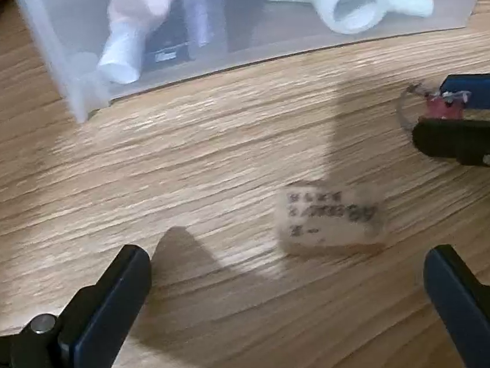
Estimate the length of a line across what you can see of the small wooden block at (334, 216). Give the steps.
Real size ≈ 4.0 cm
Edge pixels: (274, 218), (386, 216)
Apparent size = √((386 - 274)² + (218 - 216)²) = 112 px
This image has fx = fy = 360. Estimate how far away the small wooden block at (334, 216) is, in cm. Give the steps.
Depth = focal length · real size / apparent size = 360 · 4.0 / 112 = 12.9 cm
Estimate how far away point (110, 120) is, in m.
0.16
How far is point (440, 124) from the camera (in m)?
0.14
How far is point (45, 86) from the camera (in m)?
0.17
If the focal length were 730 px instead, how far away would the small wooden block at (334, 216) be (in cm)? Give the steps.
Depth = focal length · real size / apparent size = 730 · 4.0 / 112 = 26.1 cm
